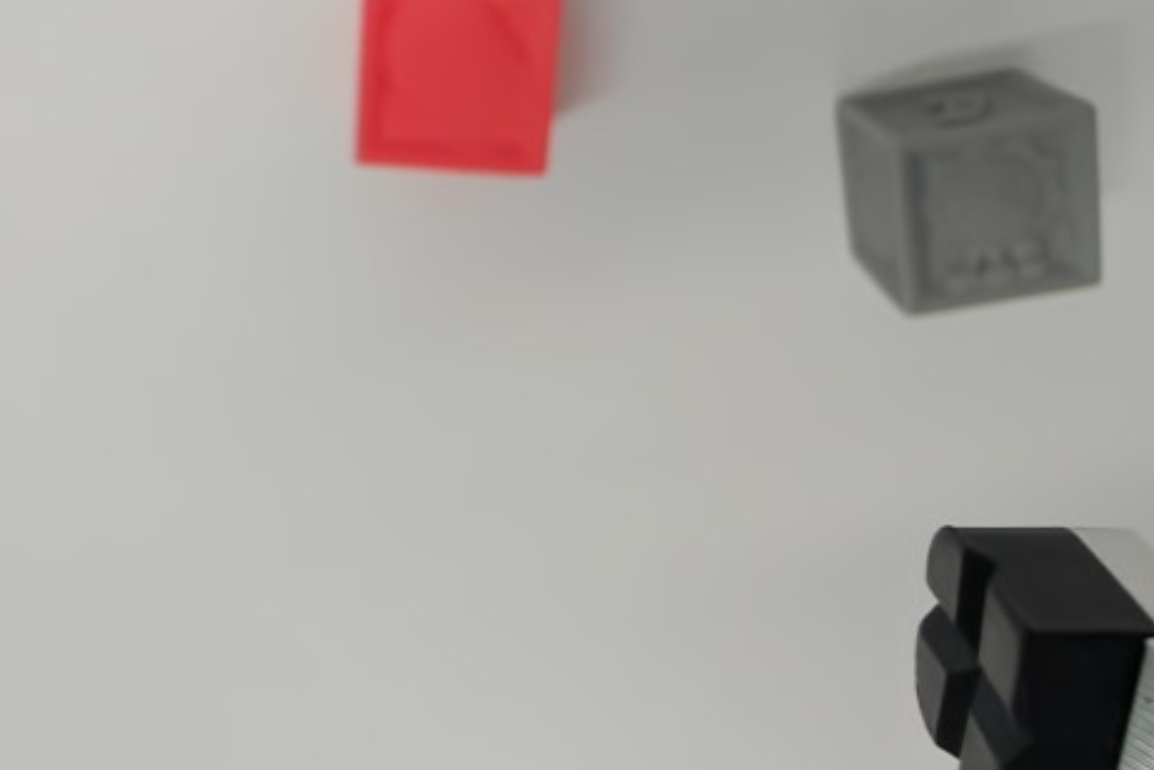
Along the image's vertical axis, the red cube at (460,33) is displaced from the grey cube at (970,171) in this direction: up.
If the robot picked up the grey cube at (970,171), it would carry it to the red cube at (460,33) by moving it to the left in the frame.
